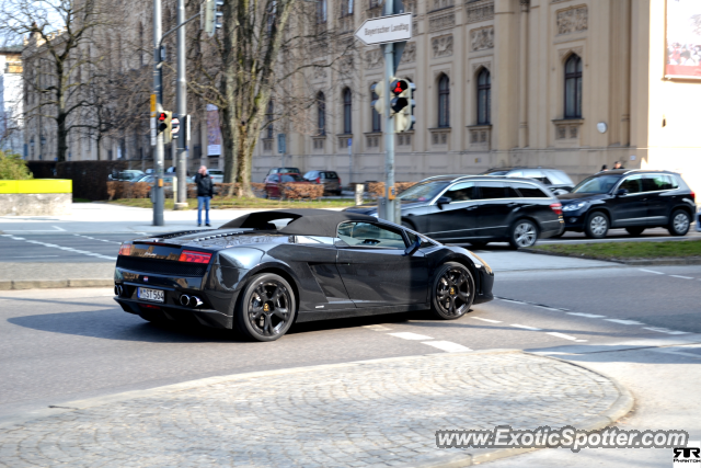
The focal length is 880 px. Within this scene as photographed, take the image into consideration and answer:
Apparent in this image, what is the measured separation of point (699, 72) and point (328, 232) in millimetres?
30703

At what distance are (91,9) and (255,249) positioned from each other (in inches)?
1704

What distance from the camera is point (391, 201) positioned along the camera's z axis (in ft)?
50.5

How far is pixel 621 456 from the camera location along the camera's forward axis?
505cm

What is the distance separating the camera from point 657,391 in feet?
21.9

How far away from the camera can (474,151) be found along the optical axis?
142 ft

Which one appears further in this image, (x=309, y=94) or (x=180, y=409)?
(x=309, y=94)

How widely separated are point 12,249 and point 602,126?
975 inches

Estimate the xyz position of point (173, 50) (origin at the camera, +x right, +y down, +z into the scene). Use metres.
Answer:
(-8.16, -8.44, 40.72)

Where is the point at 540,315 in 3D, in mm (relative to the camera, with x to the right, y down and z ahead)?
(2334, 996, 10836)

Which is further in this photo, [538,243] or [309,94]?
[309,94]

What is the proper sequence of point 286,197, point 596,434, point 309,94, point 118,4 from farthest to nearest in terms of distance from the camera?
point 309,94
point 118,4
point 286,197
point 596,434

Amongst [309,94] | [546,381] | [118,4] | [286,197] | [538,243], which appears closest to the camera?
[546,381]

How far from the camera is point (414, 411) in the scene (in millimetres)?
5781

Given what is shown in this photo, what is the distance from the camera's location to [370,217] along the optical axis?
9.84 metres

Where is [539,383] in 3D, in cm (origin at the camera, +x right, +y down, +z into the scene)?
(143, 113, 669)

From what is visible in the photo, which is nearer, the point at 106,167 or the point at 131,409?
the point at 131,409

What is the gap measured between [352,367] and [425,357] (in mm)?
799

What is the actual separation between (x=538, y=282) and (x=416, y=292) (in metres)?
4.66

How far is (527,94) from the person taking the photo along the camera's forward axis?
134ft

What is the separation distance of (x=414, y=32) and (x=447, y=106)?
17.1ft

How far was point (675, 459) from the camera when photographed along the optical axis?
4980 millimetres

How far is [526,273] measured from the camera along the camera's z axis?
50.3ft
